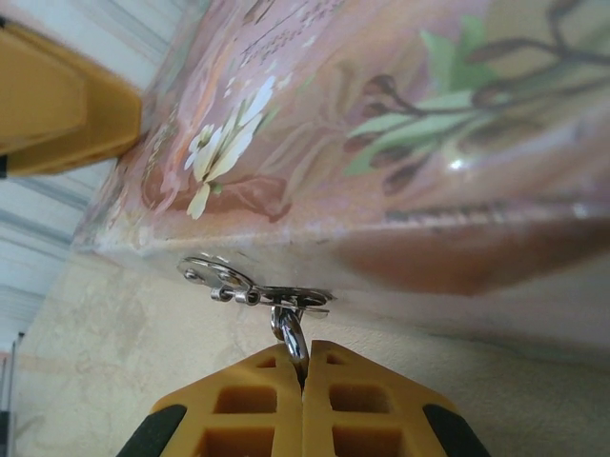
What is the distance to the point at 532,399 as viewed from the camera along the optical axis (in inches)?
3.55

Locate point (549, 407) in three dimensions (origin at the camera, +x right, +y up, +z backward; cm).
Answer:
(5.7, -4.2, -8.7)

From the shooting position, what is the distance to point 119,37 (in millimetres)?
669

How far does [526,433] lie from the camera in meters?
0.088

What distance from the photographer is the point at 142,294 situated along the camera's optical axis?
0.305 meters

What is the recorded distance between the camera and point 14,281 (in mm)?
625

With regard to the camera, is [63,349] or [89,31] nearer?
[63,349]

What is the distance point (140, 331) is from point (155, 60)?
1.994ft

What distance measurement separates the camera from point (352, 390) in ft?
0.240

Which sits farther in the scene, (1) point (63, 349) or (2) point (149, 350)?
(1) point (63, 349)

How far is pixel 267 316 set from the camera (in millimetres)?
176

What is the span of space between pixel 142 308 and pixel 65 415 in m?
0.130

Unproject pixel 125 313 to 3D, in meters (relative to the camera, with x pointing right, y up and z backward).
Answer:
(-0.154, -0.074, -0.315)

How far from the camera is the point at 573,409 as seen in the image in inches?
3.30

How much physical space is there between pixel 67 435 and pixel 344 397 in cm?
33.0

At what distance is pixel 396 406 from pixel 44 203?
2.459 ft

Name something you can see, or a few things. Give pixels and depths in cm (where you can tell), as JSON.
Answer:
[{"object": "metal hasp", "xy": [253, 290], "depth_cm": 9.1}, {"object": "pink illustrated tin", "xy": [381, 125]}]

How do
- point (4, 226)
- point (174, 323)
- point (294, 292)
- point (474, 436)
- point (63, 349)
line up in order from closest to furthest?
1. point (474, 436)
2. point (294, 292)
3. point (174, 323)
4. point (63, 349)
5. point (4, 226)
